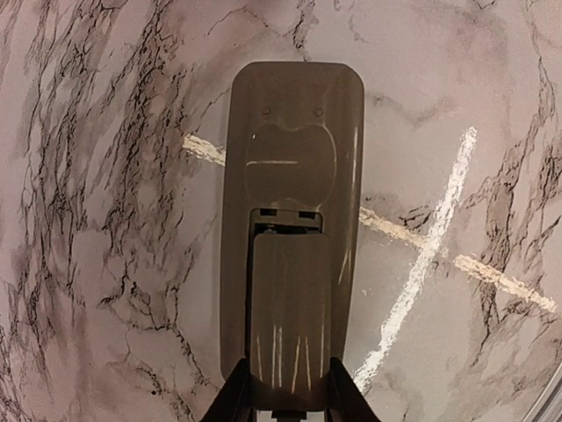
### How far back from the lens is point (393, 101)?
11.0 cm

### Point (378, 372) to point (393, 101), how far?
11.8 cm

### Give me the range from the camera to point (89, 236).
13.1 cm

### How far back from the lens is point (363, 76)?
11.1 cm

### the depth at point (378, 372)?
11.8 cm

